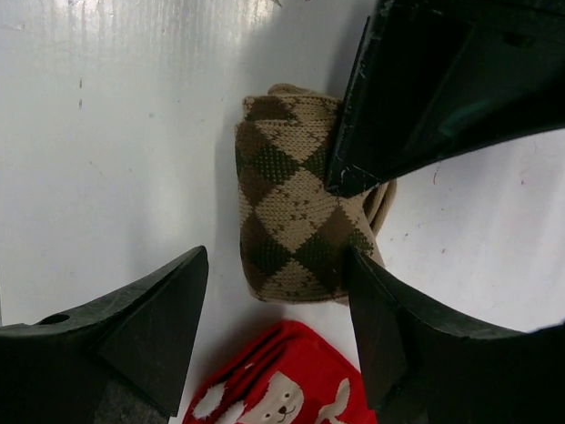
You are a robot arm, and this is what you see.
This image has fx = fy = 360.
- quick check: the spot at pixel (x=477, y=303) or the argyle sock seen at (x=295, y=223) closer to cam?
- The argyle sock seen at (x=295, y=223).
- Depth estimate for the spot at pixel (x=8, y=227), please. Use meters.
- 0.152 m.
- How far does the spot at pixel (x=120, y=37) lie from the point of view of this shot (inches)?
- 5.6 in.
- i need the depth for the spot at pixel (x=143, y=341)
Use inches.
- 3.4 in.
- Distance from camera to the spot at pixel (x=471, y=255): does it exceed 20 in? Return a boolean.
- False
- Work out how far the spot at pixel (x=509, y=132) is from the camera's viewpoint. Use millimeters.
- 108 mm.
